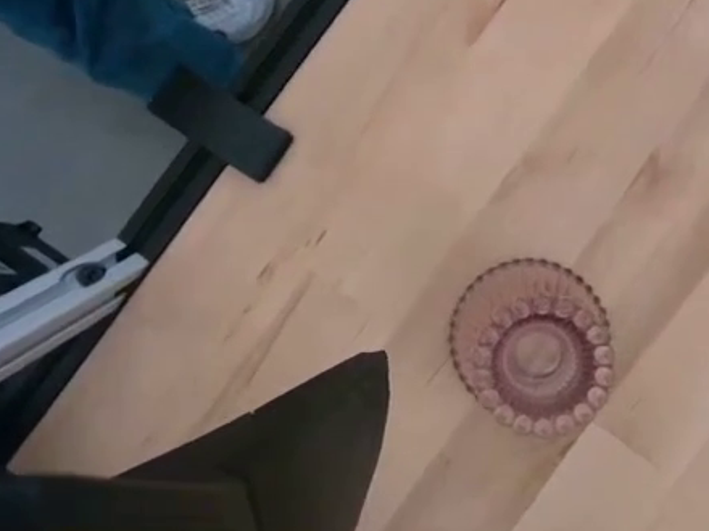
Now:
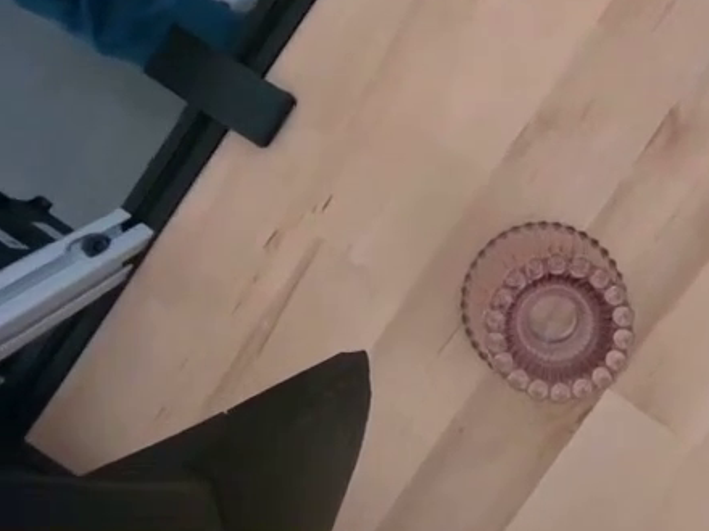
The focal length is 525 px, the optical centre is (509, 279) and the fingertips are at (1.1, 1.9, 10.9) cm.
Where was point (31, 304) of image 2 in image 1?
[22, 333]
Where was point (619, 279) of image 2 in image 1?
[603, 315]
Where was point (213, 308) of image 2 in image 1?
[204, 337]
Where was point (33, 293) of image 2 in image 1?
[24, 323]
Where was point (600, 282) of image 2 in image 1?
[582, 322]
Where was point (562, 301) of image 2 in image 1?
[547, 338]
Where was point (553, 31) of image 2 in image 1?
[540, 80]
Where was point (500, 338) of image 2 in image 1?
[487, 375]
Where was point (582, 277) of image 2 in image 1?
[566, 317]
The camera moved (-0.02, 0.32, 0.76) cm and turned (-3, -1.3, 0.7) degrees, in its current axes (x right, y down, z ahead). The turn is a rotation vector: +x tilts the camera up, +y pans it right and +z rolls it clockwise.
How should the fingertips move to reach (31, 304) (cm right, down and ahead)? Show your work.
Same point in image 1: (22, 333)
Lens distortion: small, but there's too little parallax to triangulate reliably
Depth ≈ 19.6 cm
Right of the camera ≈ -18.1 cm
Down from the camera ≈ 1.0 cm
From the fingertips = (right, down, depth) - fingertips = (-18.1, 1.0, 19.6) - (1.1, 1.9, 10.9) = (-19.2, -0.9, 8.7) cm
Would the fingertips close on that exact spot? no
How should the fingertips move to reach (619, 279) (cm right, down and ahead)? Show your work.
Same point in image 1: (603, 315)
Lens distortion: small
With the camera's turn undone = (603, 315) rotated by (3, 1.3, -0.7) degrees = (615, 286)
Disparity in y = 286 - 279 = 7 px, too small to triangulate
Depth ≈ 22.0 cm
Right of the camera = (x - centre x) * depth / focal length = (619 - 509) * 22.0 / 525 = 4.6 cm
Down from the camera = (y - centre y) * depth / focal length = (279 - 279) * 22.0 / 525 = 0.0 cm
From the fingertips = (right, down, depth) - fingertips = (4.6, 0.0, 22.0) - (1.1, 1.9, 10.9) = (3.5, -1.9, 11.1) cm
Would the fingertips close on that exact spot? no
